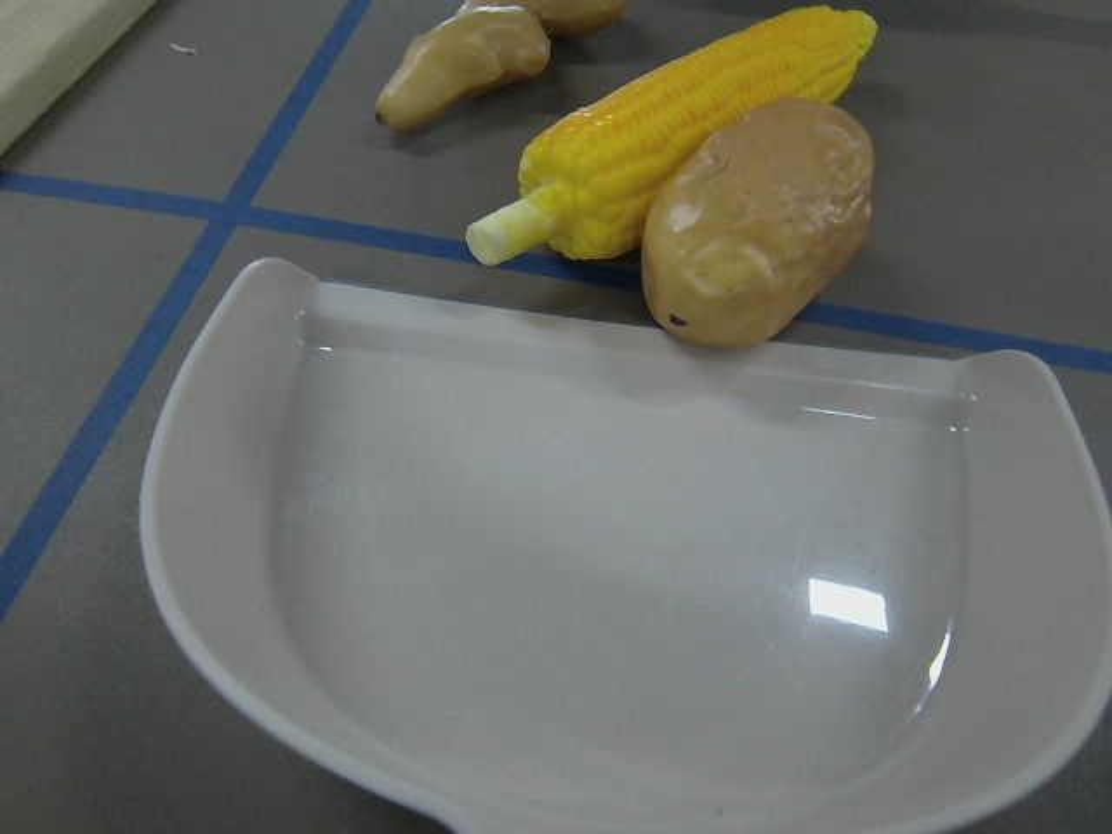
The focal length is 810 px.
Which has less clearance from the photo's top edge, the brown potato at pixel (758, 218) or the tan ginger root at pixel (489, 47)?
the tan ginger root
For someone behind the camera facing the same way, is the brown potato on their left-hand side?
no
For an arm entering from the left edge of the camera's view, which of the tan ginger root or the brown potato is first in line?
the tan ginger root
